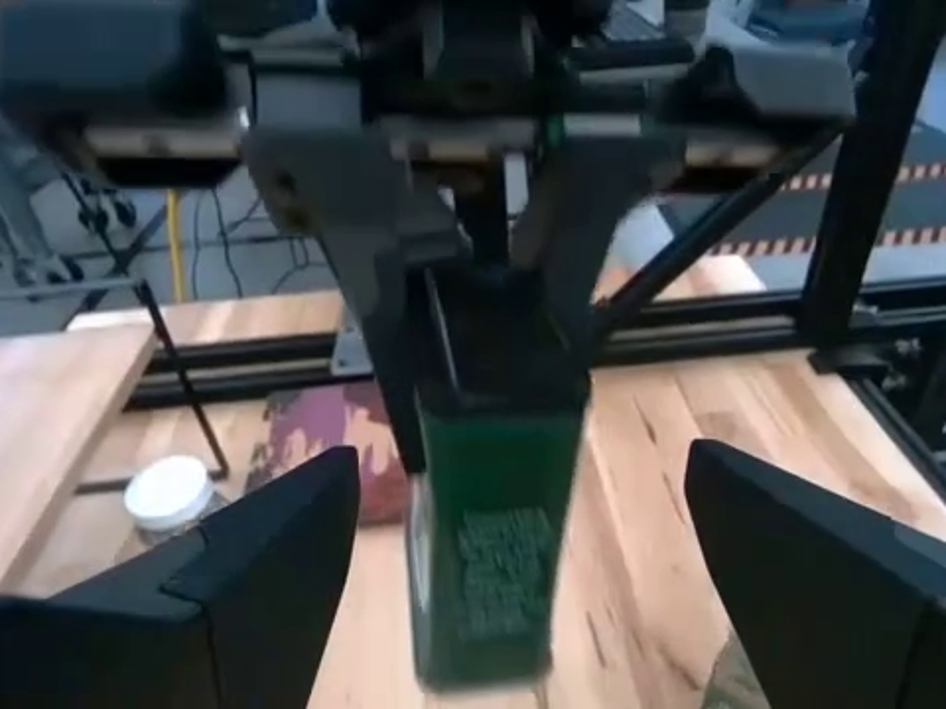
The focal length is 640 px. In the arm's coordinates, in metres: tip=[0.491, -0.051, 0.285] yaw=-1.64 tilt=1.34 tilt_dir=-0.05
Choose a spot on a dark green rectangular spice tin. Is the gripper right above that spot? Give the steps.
Dark green rectangular spice tin: at (499, 562)
Where the gripper would land: (533, 488)
Gap right in the image ≈ -0.008 m
Gap up in the image ≈ 0.000 m
Image right, in the arm's axes = (cos(yaw), sin(yaw)) = (cos(-1.64), sin(-1.64)) = (-0.069, -0.998)
Image up, in the arm's axes = (-sin(yaw), cos(yaw)) = (0.998, -0.069)
Move = gap right × image right + gap up × image up = -0.008 × (-0.069, -0.998) + 0.000 × (0.998, -0.069) = (0.001, 0.008) m
New position = tip + move = (0.491, -0.051) + (0.001, 0.008) = (0.492, -0.043) m
Distance to move = √(0.001² + 0.008²) = 0.008 m
Lined up (within 0.02 m)? 0.008 < 0.02, so yes
